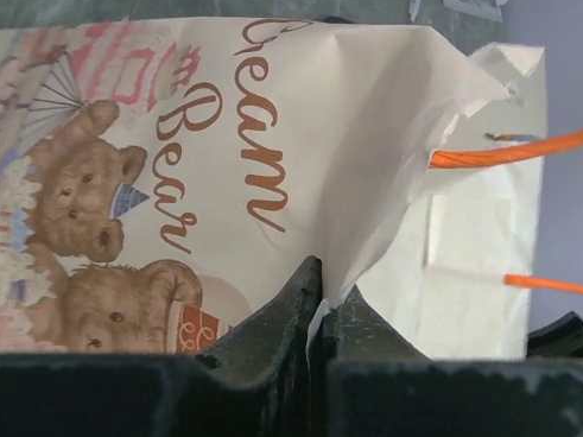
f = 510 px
Operator: How much farther into the scene does the point at (24, 235) lie than the point at (306, 297)?
a) 6 centimeters
b) 12 centimeters
c) 8 centimeters
Robot: b
Operator: In this image, is the point at (577, 215) over 30 centimeters away from the camera?
a) No
b) Yes
Robot: b
Operator: Would you say the point at (130, 0) or the point at (213, 50) is farther from the camera?
a) the point at (213, 50)
b) the point at (130, 0)
Robot: b
Operator: Say which is more distant from the camera: the point at (471, 84) or the point at (86, 340).
a) the point at (86, 340)
b) the point at (471, 84)
Robot: a
